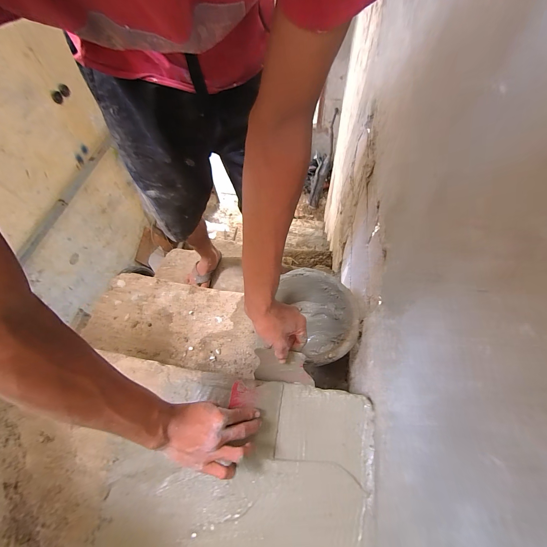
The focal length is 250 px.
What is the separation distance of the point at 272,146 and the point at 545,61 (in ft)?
0.82

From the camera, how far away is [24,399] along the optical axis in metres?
0.24

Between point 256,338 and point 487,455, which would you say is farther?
point 256,338

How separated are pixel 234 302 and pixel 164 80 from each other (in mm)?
596

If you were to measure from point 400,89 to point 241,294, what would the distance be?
28.48 inches

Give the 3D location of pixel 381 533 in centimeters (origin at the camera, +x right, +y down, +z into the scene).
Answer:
(16.3, 39.2, 38.4)

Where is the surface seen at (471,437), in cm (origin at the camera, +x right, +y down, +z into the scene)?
(18.0, 14.9, 23.2)

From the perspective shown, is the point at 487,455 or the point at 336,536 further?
the point at 336,536

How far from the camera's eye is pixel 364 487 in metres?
0.43

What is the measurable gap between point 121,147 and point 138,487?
2.173 feet

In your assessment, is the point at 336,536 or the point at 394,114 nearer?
the point at 336,536

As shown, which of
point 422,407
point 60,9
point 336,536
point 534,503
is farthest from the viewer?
point 336,536

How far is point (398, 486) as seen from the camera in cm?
35.3

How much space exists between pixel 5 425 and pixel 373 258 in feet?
2.83

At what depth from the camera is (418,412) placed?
1.080ft

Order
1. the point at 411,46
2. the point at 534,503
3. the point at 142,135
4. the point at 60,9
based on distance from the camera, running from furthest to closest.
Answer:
the point at 411,46, the point at 142,135, the point at 60,9, the point at 534,503

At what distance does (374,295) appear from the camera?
653mm

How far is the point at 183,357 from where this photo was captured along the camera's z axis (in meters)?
0.76

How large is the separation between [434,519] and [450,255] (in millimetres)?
286

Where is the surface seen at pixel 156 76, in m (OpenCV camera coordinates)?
(-0.207, -0.347, 0.450)

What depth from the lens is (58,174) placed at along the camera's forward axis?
1.47 meters

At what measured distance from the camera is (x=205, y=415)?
15.47 inches

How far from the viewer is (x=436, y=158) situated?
0.38 meters
